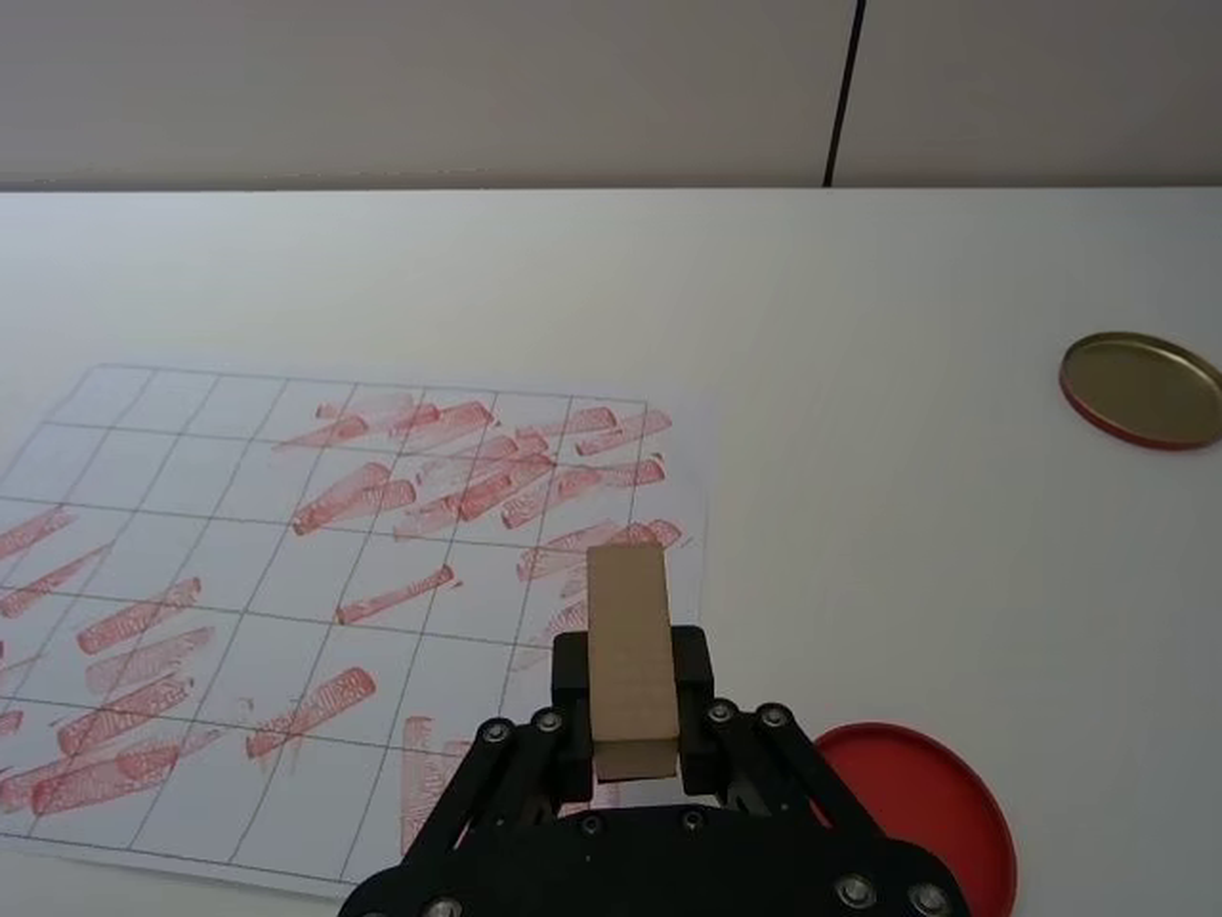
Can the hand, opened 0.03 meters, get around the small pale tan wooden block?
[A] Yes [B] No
[A] Yes
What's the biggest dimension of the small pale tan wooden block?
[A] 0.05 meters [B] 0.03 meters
[A] 0.05 meters
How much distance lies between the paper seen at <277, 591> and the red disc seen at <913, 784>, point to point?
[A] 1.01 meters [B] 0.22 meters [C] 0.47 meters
[B] 0.22 meters
